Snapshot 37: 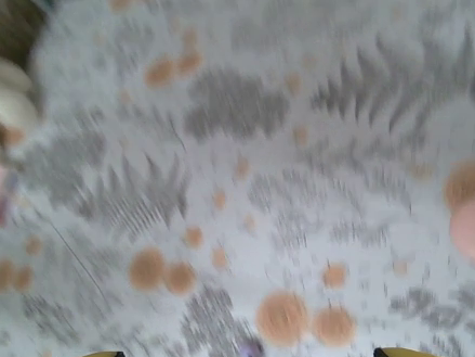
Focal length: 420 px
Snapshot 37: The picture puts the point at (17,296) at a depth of 0.469 m.
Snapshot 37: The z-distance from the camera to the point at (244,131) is 0.420 m.
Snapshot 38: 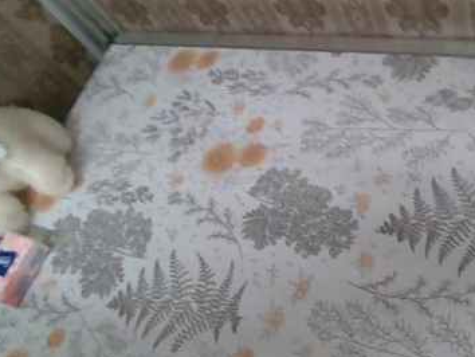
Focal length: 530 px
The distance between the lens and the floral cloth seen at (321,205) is 0.495 m.
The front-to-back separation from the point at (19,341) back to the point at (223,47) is 0.090 m.
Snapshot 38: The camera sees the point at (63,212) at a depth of 0.659 m.
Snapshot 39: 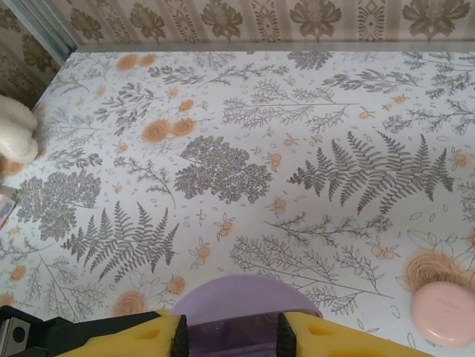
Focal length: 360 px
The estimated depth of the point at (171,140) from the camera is 0.475 m.
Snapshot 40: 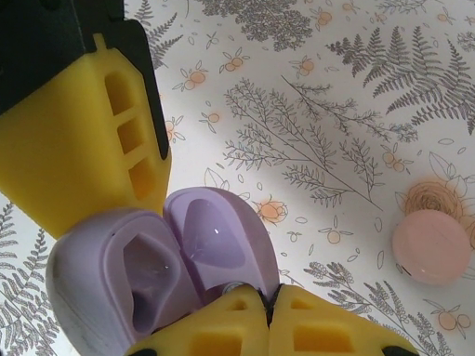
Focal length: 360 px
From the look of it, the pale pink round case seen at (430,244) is 0.227 m from the camera.
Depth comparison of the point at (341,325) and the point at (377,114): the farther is the point at (377,114).
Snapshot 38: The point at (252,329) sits 0.466 m from the camera.
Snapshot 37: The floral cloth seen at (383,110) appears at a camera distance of 0.360 m.
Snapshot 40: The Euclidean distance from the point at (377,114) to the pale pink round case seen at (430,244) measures 0.113 m.
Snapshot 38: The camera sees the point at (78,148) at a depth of 0.709 m.
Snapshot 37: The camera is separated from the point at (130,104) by 0.515 m.
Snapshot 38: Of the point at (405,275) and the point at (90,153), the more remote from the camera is the point at (90,153).
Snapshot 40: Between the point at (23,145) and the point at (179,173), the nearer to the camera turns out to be the point at (23,145).
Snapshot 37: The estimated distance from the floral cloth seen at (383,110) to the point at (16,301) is 0.433 m.
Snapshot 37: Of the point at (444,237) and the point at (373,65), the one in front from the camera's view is the point at (444,237).
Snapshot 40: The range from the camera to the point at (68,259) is 0.077 m.
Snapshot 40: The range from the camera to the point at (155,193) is 0.105 m.
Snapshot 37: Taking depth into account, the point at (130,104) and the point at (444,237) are 0.375 m apart.
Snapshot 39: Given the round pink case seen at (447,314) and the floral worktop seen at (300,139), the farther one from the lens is the floral worktop.
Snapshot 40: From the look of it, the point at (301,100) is 0.297 m from the camera.
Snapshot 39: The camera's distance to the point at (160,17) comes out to 0.586 m.
